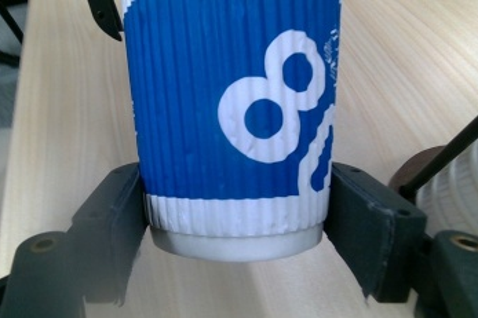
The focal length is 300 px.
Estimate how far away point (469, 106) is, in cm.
21.8
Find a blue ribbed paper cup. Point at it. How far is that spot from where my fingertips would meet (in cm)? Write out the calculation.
Where the fingertips would meet: at (229, 182), depth: about 11.2 cm
Blue ribbed paper cup: at (232, 58), depth: about 6.4 cm
Ahead = object depth - fingertip depth = 6.4 - 11.2 = -4.8 cm
Right of the fingertips: about -0.3 cm
Down from the fingertips: about -2.9 cm
Total distance = sqrt(ahead^2 + right^2 + down^2) = sqrt((-4.8)^2 + (-0.3)^2 + (-2.9)^2) = 5.6 cm
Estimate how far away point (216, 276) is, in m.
0.171
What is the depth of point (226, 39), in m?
0.063
